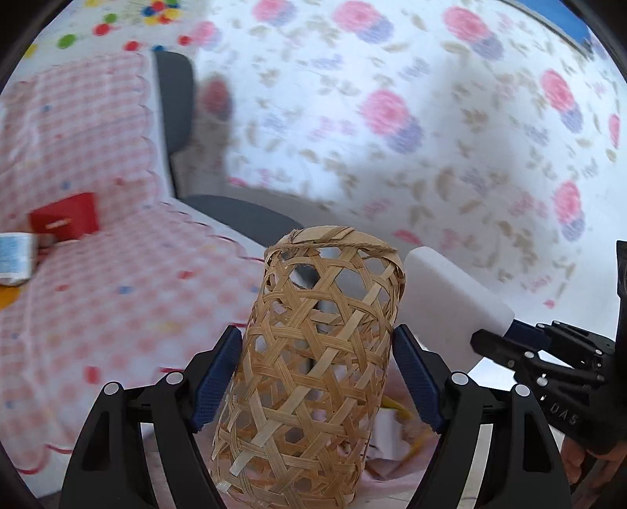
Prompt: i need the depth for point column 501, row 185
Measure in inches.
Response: 15.3

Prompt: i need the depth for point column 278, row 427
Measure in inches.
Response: 2.9

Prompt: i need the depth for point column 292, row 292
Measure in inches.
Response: 4.2

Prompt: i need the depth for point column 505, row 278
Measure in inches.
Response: 18.6

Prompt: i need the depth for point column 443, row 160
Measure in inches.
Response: 16.8

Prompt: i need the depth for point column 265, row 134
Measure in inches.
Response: 21.9

